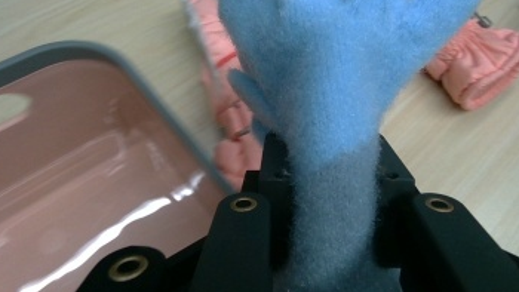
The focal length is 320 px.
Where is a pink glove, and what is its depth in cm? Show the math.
Location: (478, 64)
Opposite edges: (447, 94), (510, 31)
Apparent span = √((510 - 447)² + (94 - 31)²) = 89 px
True span ≈ 7.8 cm
Depth = focal length × true span / apparent span = 320 × 7.8 / 89 = 28.0 cm
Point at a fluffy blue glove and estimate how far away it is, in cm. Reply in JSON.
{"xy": [335, 33], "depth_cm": 8.5}
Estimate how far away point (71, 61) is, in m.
0.18
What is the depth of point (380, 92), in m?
0.09
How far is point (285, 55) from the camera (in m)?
0.09
